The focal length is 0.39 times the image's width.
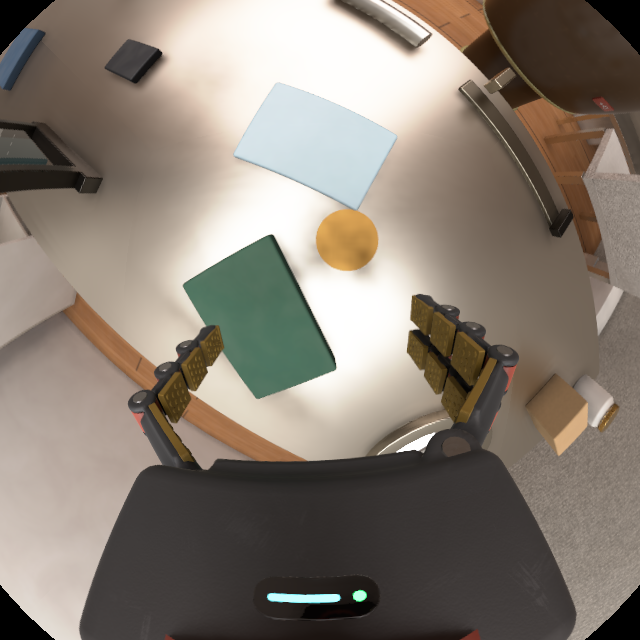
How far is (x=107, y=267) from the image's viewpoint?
225 mm

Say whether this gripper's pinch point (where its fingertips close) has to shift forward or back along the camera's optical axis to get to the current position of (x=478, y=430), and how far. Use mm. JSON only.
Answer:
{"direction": "back", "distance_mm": 111}

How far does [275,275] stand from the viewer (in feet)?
0.705

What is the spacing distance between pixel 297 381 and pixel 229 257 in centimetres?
14.3

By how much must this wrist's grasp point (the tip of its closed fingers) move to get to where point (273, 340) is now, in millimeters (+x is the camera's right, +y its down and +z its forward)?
(-42, 13, 70)

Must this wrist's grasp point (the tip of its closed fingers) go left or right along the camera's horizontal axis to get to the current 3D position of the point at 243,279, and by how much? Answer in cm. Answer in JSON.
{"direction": "left", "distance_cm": 6.5}

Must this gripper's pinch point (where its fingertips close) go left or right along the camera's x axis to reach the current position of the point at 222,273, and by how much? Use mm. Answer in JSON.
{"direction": "left", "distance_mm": 85}

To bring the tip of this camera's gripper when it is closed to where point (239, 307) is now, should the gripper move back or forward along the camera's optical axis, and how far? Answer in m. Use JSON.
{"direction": "forward", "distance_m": 0.056}

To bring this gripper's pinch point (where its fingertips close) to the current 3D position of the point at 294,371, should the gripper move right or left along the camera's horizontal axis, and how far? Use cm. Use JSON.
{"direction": "left", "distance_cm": 2.3}

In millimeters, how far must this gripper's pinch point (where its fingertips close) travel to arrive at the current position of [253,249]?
94

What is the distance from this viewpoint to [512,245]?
0.232 meters

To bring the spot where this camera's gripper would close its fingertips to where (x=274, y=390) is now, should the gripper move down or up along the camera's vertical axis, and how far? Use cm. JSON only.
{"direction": "down", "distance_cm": 7.0}

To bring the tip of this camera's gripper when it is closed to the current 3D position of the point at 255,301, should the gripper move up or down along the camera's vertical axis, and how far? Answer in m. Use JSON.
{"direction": "up", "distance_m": 0.024}

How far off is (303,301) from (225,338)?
0.285ft

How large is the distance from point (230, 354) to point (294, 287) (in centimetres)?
9.7

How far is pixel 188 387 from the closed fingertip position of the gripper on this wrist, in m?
0.089

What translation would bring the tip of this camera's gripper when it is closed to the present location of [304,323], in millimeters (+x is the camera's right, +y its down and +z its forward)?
(-11, -4, 65)

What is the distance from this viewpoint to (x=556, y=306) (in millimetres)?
265

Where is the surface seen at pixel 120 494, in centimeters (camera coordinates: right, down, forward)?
(-93.8, 82.0, 70.1)

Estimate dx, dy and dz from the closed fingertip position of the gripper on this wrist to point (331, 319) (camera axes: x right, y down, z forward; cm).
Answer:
(1.5, -0.8, 9.2)
